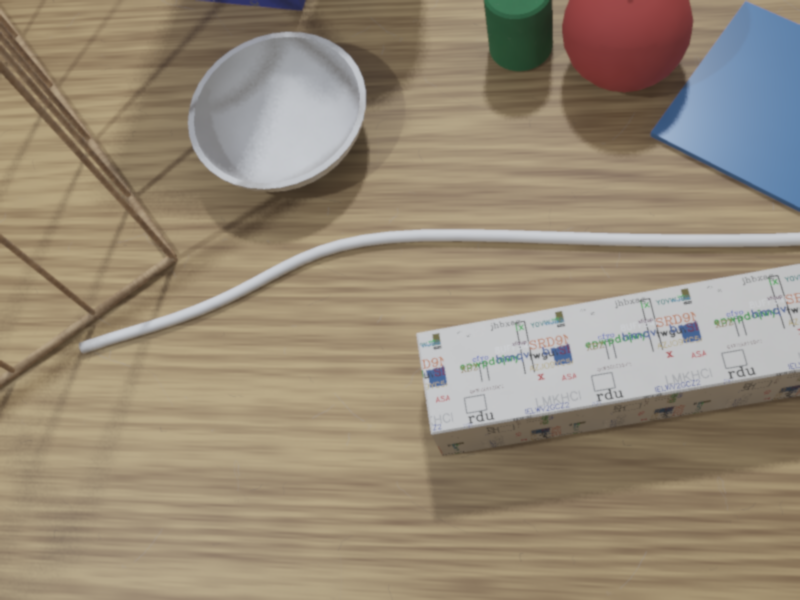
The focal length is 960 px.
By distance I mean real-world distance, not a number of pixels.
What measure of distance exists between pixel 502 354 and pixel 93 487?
0.668ft

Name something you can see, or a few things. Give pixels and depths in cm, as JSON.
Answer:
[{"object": "bowl", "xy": [277, 111], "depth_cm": 50.9}]

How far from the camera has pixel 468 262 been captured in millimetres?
463

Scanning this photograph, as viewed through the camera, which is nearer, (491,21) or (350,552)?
(350,552)

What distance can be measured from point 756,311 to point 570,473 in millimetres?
104

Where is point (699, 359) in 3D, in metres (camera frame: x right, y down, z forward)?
(0.121, 0.024, 0.387)

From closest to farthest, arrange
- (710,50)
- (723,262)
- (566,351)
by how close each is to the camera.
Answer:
1. (566,351)
2. (723,262)
3. (710,50)

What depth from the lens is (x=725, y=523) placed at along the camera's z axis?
0.40 meters

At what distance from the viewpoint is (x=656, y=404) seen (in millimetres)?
396

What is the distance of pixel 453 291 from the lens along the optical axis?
0.46 m

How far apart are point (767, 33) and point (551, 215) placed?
0.14m

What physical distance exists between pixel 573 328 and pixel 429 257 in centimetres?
9.5

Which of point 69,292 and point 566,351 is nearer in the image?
point 566,351

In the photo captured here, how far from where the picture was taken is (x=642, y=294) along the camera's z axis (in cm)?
40.1

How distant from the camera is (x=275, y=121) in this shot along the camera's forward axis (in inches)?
19.94

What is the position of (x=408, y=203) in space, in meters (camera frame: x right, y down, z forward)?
(0.004, -0.048, 0.480)

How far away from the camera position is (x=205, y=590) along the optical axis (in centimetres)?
42.3

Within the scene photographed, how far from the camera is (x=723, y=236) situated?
44.2 centimetres
